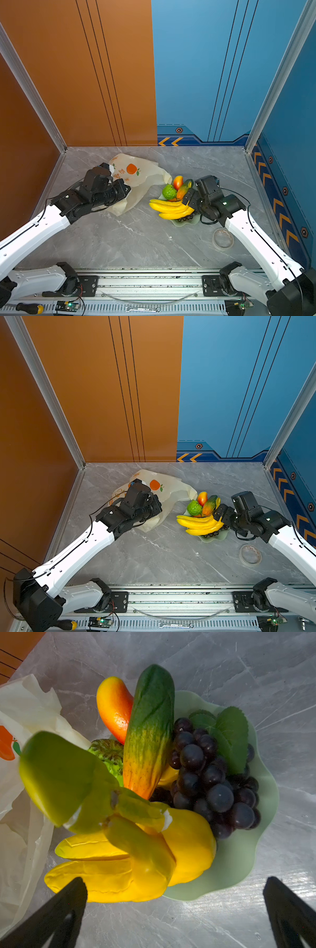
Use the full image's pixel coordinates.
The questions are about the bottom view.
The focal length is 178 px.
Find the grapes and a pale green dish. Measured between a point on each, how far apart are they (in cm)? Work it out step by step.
Grapes: at (210, 779), depth: about 13.4 cm
Pale green dish: at (237, 864), depth: about 18.1 cm
Difference across the image: about 8.7 cm
Depth difference = 18.1 - 13.4 = 4.7 cm
Distance = sqrt(difference across the image^2 + depth difference^2) = sqrt(8.7^2 + 4.7^2) = 9.9 cm
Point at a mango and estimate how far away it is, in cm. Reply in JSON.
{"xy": [114, 706], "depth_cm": 19.0}
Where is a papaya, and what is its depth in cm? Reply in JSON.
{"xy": [149, 741], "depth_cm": 16.3}
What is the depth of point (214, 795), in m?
0.128
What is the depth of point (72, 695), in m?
0.372
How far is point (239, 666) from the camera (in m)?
0.234
